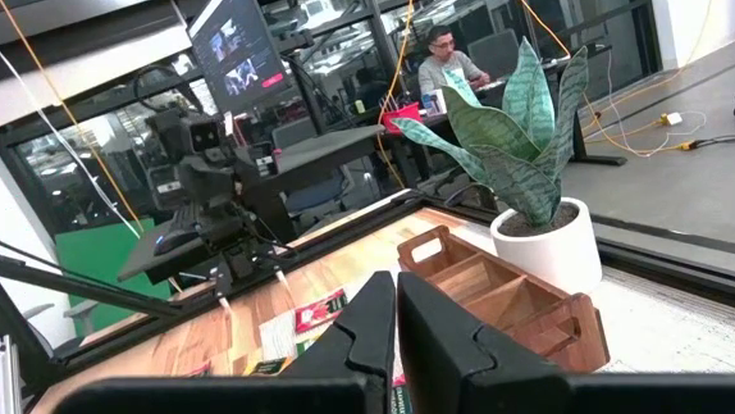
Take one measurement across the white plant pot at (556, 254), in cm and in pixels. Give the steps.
Physical size ≈ 8.3 cm
Edge pixels: (506, 260), (595, 240)
Size in pixels = √((595 − 506)² + (260 − 240)²) = 91 px
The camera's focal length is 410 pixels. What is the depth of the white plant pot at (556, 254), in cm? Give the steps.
Depth = focal length × physical size ÷ size in pixels = 410 × 8.3 ÷ 91 = 37.4 cm
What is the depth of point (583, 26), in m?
4.366
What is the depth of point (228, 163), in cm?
59.4
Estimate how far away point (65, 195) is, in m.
3.379
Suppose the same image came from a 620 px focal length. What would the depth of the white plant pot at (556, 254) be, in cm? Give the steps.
Depth = focal length × physical size ÷ size in pixels = 620 × 8.3 ÷ 91 = 56.5 cm
